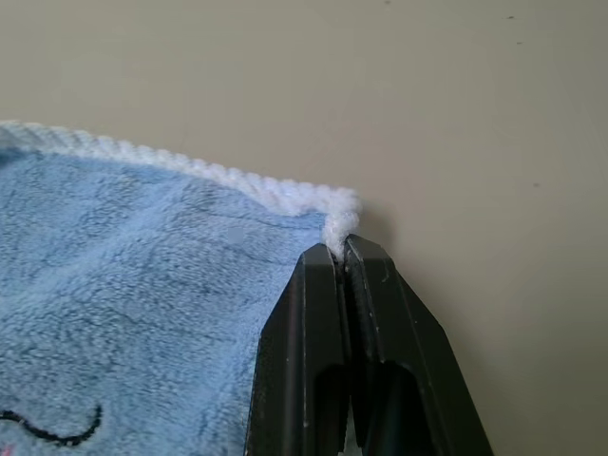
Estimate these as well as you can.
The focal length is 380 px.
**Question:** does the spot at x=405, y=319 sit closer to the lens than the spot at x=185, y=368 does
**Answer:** Yep.

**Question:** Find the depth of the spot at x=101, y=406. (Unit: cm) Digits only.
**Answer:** 8.0

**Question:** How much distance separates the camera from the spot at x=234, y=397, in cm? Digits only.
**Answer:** 8.0

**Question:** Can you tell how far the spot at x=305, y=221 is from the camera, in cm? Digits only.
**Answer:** 10.5

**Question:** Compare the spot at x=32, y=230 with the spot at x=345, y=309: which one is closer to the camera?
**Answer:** spot at x=345, y=309

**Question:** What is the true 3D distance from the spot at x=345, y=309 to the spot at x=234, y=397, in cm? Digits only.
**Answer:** 3.2

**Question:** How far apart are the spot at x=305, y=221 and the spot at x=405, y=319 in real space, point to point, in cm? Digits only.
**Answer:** 4.7

